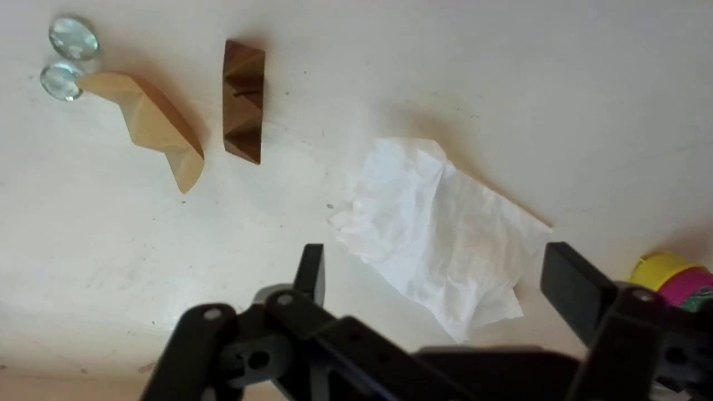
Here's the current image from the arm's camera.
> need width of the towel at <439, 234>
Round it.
About 0.10m
